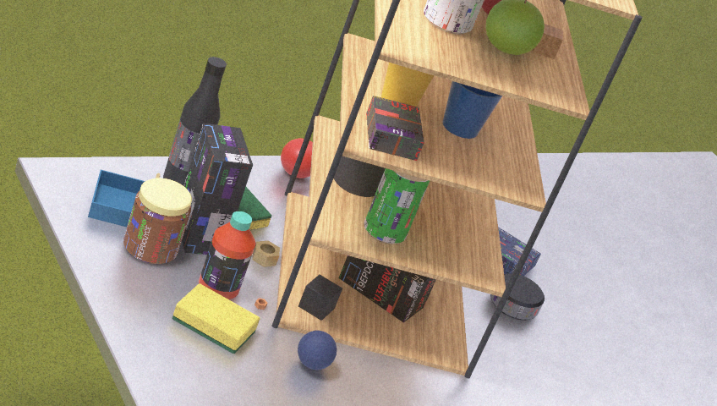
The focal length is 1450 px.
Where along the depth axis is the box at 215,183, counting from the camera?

2.2 metres

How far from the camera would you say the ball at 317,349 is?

2.1 metres

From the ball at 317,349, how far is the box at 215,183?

0.3 metres

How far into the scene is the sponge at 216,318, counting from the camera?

2.1 metres

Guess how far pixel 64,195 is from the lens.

2.3 metres

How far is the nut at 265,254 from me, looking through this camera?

2.3 metres

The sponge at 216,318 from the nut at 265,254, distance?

0.2 metres

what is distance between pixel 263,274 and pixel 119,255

0.2 metres

